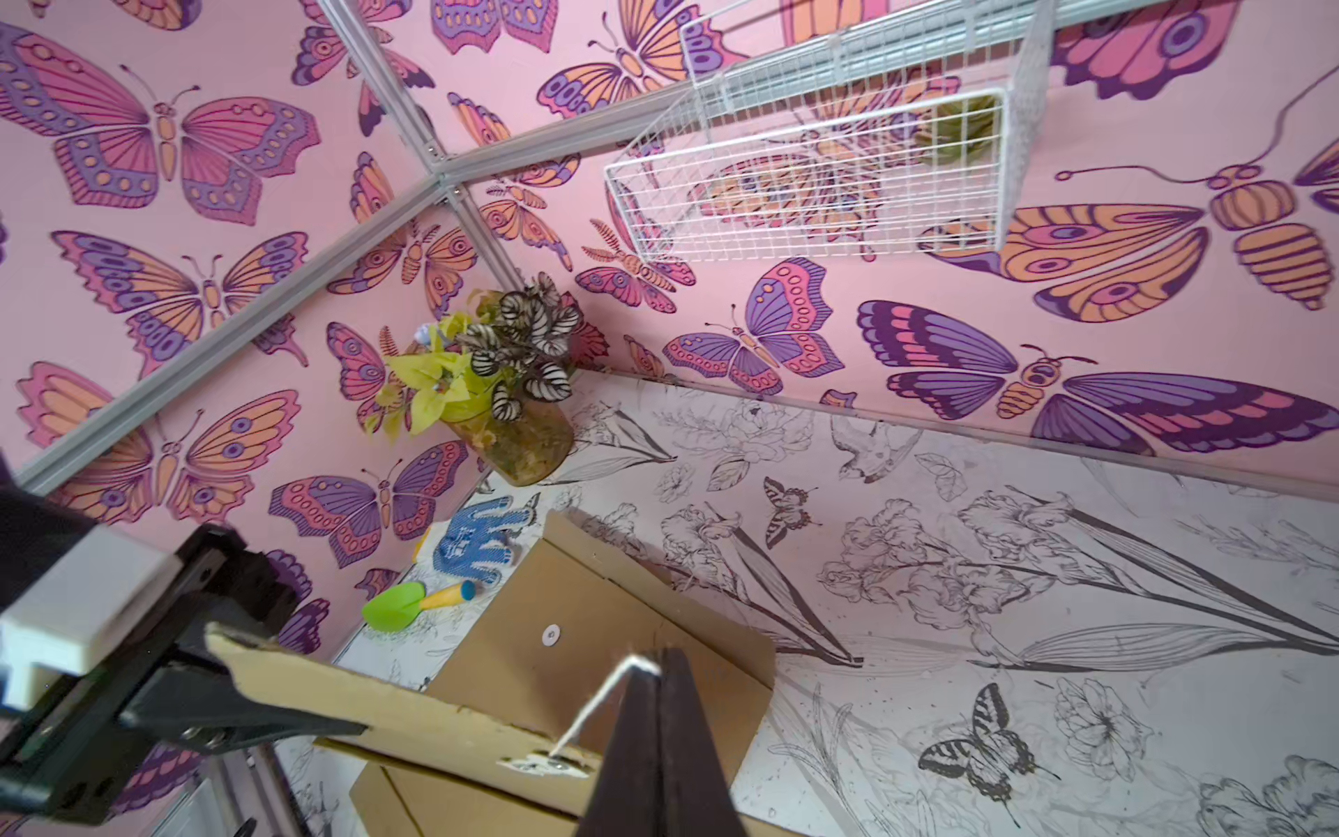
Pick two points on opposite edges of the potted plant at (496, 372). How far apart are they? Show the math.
Actual span ≈ 27.5 cm
Edges: (446, 317), (569, 451)
Span in pixels = √((569 − 446)² + (451 − 317)²) = 182 px
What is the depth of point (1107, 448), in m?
0.500
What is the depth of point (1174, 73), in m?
0.306
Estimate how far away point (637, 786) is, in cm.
6.3
